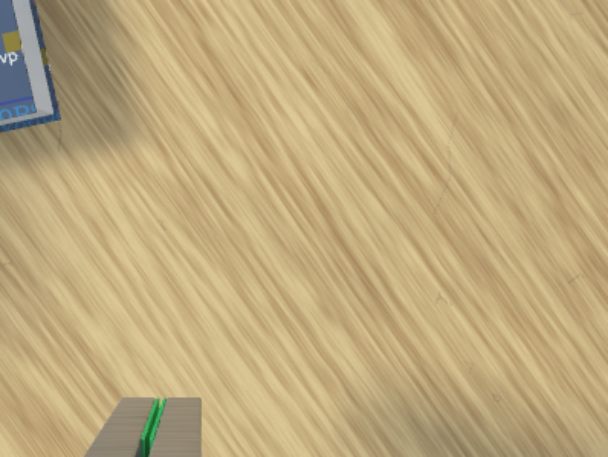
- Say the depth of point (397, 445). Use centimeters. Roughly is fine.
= 18
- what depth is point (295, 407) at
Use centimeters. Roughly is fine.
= 17
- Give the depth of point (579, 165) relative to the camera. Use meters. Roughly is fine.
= 0.17
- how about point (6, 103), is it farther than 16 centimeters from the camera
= no
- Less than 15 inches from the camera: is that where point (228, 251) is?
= yes
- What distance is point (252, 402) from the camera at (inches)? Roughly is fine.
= 7
